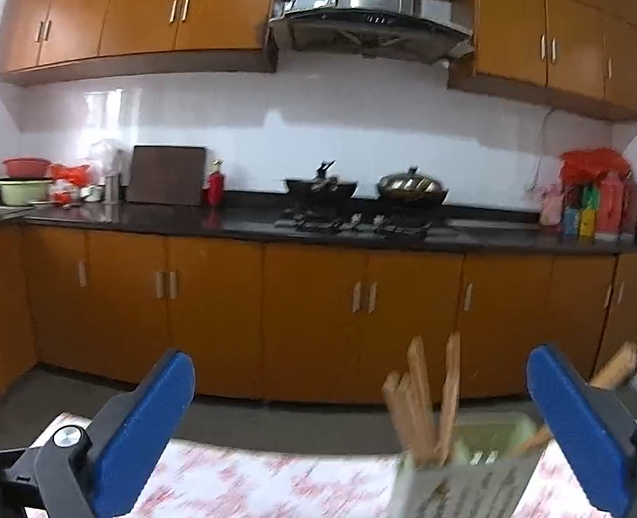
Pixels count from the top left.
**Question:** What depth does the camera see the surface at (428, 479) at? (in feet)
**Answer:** ~1 ft

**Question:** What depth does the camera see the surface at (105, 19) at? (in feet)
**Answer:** ~5 ft

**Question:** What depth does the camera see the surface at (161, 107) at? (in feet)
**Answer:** ~6 ft

